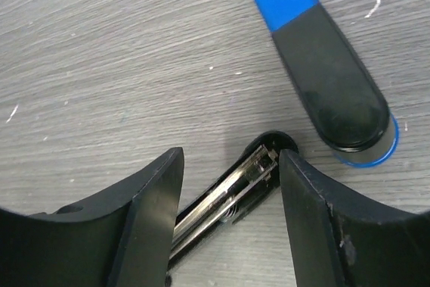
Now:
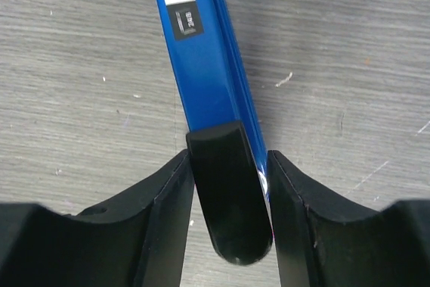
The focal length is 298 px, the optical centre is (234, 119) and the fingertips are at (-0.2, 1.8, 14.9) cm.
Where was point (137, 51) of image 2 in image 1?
[233, 36]
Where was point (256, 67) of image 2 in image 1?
[341, 8]
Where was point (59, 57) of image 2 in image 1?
[178, 63]
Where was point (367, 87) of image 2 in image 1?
out of view
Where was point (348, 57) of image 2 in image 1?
out of view
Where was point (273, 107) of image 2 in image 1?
[371, 38]
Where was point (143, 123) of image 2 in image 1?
[246, 96]
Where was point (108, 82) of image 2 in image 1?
[214, 69]
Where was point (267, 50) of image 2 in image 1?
out of view
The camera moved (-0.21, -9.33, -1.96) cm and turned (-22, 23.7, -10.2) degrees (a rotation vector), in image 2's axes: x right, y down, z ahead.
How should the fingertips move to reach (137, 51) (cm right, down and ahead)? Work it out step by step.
In image 1: (233, 36)
Lens distortion: small
Corrected for the turn = (233, 36) rotated by (22, -23.7, 10.2) degrees = (119, -139)
Shift in y = -139 - 51 = -190 px
Pixels from centre = -139 - 119 = -258 px
Depth = (focal length * move down - pixels from centre * move ahead) / shift = (298 * (-9.33) - (-258) * (-1.96)) / (-190) = (-2780.34 - 505.68) / (-190) = -3286.02 / (-190) = 17.3 cm
Right of the camera = (x - centre x) * depth / focal length = (137 - 234) * 17.3 / 298 = -5.6 cm
Down from the camera = (y - centre y) * depth / focal length = (51 - 119) * 17.3 / 298 = -3.9 cm
Offset = (right, down, depth) - fingertips = (-5.6, -3.9, 17.3) - (-0.2, 1.8, 14.9) = (-5.4, -5.7, 2.4) cm
Between the fingers? no
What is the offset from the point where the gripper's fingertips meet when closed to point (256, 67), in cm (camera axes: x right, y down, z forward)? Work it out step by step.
In image 1: (341, 8)
Lens distortion: small
Corrected for the turn = (341, 8) rotated by (22, -23.7, 10.2) degrees = (254, -121)
Shift in y = -121 - 67 = -188 px
Pixels from centre = -121 - 119 = -240 px
Depth = (focal length * move down - pixels from centre * move ahead) / shift = (298 * (-9.33) - (-240) * (-1.96)) / (-188) = (-2780.34 - 470.4) / (-188) = -3250.74 / (-188) = 17.3 cm
Right of the camera = (x - centre x) * depth / focal length = (256 - 234) * 17.3 / 298 = 1.3 cm
Down from the camera = (y - centre y) * depth / focal length = (67 - 119) * 17.3 / 298 = -3.0 cm
Offset = (right, down, depth) - fingertips = (1.3, -3.0, 17.3) - (-0.2, 1.8, 14.9) = (1.5, -4.8, 2.4) cm
Between the fingers? no
